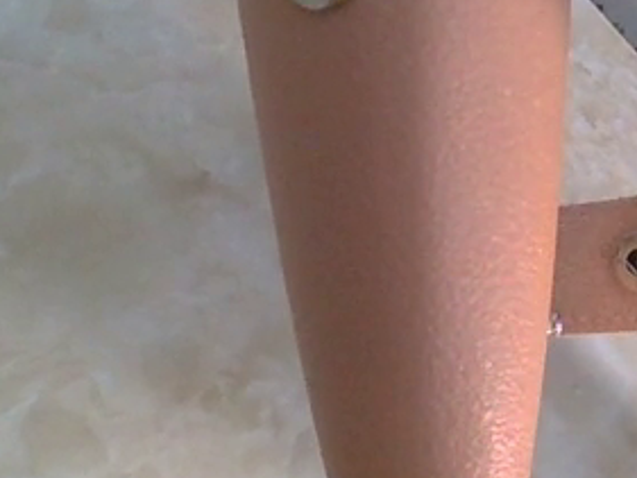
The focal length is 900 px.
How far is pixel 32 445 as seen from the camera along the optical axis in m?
0.260

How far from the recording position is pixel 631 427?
14.71 inches

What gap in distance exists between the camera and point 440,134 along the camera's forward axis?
0.061 m

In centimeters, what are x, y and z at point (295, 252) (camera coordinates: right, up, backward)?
(-0.2, -0.1, -6.7)

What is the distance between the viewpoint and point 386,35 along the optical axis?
0.060m

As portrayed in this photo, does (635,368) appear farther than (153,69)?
Yes

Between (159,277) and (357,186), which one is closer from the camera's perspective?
(357,186)

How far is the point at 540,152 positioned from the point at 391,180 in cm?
1.3

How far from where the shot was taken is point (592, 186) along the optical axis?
1.552 ft

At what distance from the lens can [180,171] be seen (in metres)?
0.346

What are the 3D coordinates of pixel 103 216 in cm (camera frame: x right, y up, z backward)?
(-7.3, 0.8, -31.8)

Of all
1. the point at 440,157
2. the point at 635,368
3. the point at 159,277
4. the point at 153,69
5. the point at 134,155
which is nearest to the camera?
the point at 440,157

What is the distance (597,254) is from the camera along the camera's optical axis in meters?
0.132

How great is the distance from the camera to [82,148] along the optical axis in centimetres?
33.2

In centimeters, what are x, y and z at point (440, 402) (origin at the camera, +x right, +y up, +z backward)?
(0.9, -1.2, -6.3)

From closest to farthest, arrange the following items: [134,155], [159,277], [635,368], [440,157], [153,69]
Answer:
[440,157] < [159,277] < [134,155] < [153,69] < [635,368]

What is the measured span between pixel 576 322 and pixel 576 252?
0.011 metres

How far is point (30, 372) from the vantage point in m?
0.273

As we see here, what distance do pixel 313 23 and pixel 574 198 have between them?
0.419 m

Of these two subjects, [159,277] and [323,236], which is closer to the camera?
[323,236]

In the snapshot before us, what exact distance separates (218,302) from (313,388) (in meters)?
0.252

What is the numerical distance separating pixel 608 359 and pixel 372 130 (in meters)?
0.363
